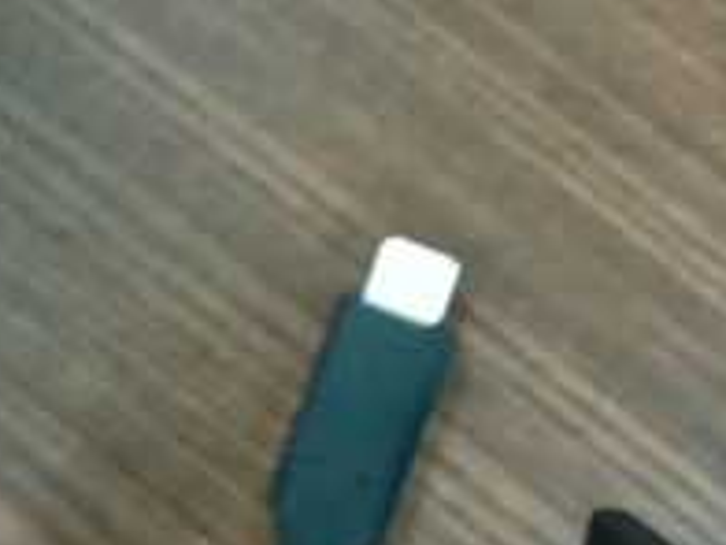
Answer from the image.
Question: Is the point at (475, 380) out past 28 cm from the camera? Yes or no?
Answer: no

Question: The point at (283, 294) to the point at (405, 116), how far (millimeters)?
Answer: 22 mm

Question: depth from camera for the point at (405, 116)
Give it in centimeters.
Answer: 12.5 cm

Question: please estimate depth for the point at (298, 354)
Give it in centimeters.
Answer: 12.5 cm

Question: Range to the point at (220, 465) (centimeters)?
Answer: 12.4 cm

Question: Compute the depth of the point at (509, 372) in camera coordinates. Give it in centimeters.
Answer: 12.7 cm

